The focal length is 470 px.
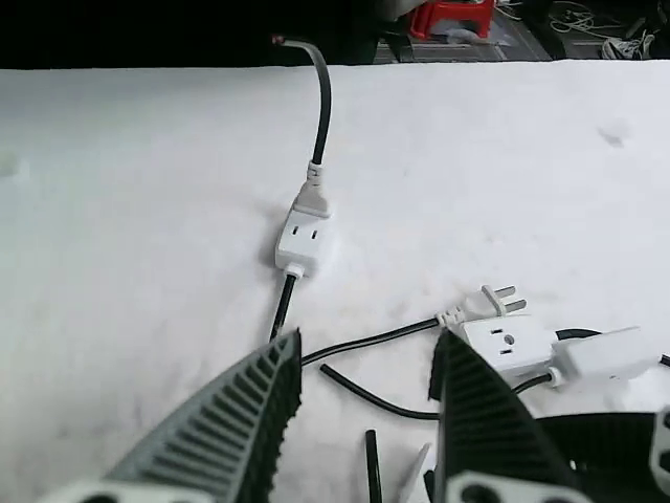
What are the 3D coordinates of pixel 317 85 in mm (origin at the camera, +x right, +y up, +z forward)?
(-15, 140, 396)

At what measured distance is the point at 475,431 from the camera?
92 mm

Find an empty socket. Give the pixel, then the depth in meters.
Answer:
[507, 344], 0.248 meters

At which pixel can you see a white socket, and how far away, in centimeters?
(304, 238), 27.7 centimeters

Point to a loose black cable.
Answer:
(370, 395)

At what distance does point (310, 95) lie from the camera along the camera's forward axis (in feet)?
1.269

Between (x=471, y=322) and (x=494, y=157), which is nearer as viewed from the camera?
(x=471, y=322)

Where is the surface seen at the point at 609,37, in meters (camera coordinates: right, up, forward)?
(0.993, 0.782, 1.715)

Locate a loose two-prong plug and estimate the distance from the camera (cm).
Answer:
(491,304), 26.7 cm

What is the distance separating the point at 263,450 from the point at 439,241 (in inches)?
9.32

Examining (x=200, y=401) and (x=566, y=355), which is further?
(x=566, y=355)

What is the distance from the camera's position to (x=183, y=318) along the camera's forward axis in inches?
10.43

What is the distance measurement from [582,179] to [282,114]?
0.230m

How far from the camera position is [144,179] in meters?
0.324

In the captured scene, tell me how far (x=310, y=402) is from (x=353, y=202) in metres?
0.140

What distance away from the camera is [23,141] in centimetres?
33.9

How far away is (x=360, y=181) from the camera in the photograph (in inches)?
13.15

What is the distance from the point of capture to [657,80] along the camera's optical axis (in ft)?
1.404

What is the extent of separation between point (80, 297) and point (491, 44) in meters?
1.695

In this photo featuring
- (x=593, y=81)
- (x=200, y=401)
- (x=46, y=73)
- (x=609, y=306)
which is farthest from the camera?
(x=593, y=81)

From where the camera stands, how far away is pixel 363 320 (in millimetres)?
270
